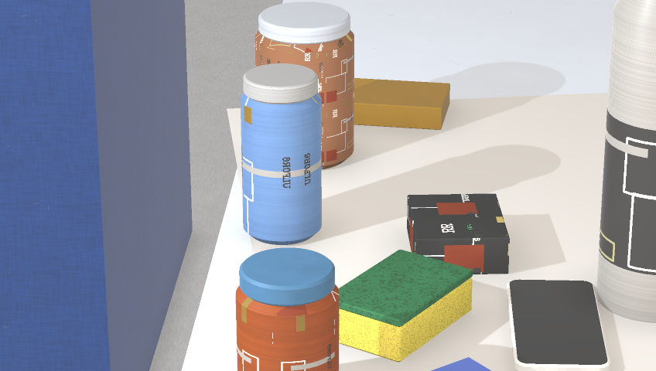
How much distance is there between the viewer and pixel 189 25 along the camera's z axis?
4.477m

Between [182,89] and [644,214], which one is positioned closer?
[644,214]

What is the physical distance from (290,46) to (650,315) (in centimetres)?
42.3

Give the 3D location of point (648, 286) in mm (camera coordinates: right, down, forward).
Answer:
(240, 76, 1401)

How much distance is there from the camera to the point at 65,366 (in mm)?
2535

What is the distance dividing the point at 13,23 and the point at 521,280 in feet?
3.535

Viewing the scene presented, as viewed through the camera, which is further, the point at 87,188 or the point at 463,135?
the point at 87,188

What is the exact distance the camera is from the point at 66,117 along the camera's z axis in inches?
94.21

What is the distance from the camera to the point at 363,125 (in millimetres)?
1796

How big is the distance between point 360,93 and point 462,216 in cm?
32.6

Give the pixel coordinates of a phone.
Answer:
[556, 326]

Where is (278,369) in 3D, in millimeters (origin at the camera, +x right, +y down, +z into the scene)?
(-33, 124, 1260)

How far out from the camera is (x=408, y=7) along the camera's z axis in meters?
2.144

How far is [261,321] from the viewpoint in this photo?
4.102 ft

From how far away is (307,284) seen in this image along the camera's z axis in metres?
1.244

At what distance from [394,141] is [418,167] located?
2.60 inches

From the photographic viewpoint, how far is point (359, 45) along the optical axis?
6.625 feet

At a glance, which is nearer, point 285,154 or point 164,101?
point 285,154
